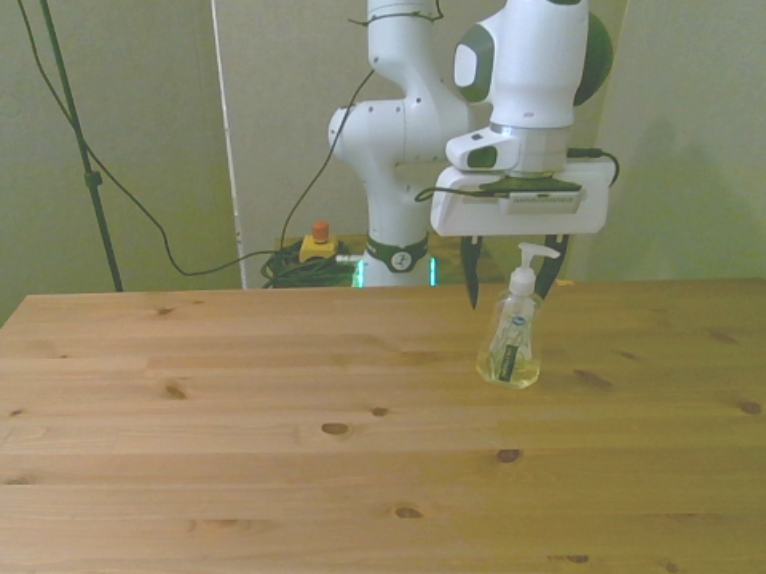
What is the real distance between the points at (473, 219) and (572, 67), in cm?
17.8
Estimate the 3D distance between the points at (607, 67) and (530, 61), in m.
0.16
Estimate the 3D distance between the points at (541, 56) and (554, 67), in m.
0.02
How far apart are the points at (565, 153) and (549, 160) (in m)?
0.02
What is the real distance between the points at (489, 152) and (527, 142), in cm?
3.9
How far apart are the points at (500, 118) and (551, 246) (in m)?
0.17
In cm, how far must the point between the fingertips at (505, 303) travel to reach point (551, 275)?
6.4
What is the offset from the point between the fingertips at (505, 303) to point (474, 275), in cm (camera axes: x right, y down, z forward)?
-4.6, -3.3, -3.0
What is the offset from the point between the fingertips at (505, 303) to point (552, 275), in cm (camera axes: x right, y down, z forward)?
4.8, -3.3, -3.1
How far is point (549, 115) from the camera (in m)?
0.64
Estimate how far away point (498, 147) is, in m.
0.66
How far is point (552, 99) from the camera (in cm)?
63.5
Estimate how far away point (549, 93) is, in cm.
63.1
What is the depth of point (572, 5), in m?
0.60
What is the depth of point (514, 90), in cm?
64.3
